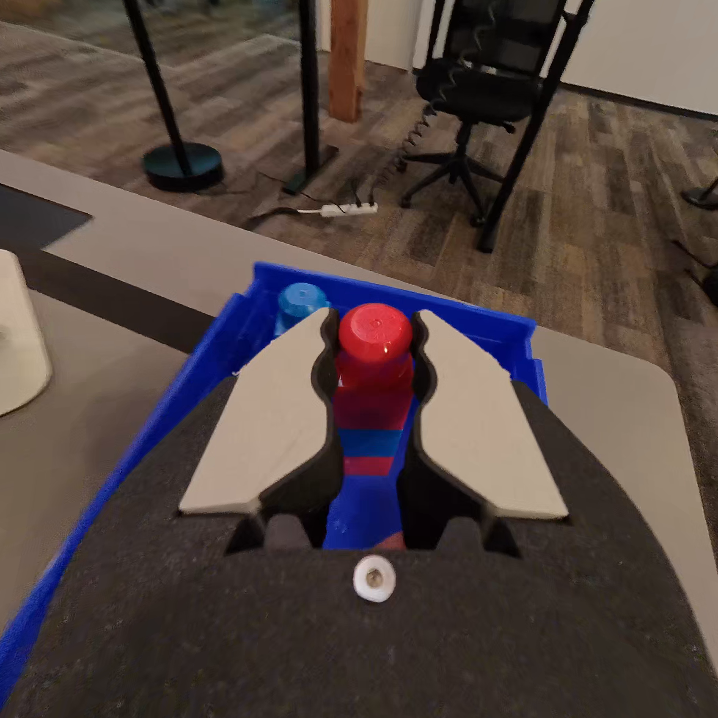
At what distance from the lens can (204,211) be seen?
5.328ft

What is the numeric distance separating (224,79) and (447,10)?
1928mm

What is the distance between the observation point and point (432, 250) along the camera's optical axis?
159.2 centimetres

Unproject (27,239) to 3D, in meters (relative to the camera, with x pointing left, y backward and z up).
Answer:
(0.376, -0.399, 0.138)

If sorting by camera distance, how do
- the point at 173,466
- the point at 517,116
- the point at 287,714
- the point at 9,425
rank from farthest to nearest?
the point at 517,116 → the point at 9,425 → the point at 173,466 → the point at 287,714

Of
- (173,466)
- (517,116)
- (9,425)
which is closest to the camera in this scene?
(173,466)

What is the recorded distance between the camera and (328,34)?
121.63 inches

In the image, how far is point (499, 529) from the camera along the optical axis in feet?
0.204

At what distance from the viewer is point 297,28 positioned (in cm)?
357.4

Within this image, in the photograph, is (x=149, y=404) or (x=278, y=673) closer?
(x=278, y=673)

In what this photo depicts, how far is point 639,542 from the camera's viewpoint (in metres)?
0.057

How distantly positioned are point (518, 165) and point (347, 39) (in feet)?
4.585

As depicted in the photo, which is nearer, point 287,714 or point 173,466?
point 287,714

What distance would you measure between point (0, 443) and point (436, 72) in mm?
1819

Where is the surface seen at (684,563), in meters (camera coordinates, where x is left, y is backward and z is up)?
(-0.242, -0.250, -0.150)

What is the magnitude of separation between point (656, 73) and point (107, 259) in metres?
4.529

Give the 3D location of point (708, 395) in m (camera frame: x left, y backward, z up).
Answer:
(-1.300, -1.216, -0.131)

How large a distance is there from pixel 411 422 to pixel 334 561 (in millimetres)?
247

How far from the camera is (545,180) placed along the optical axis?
2074 mm

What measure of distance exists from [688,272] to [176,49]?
13.520 ft

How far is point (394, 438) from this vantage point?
0.170m

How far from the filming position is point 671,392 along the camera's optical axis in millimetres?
336

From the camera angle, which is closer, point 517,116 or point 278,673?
point 278,673
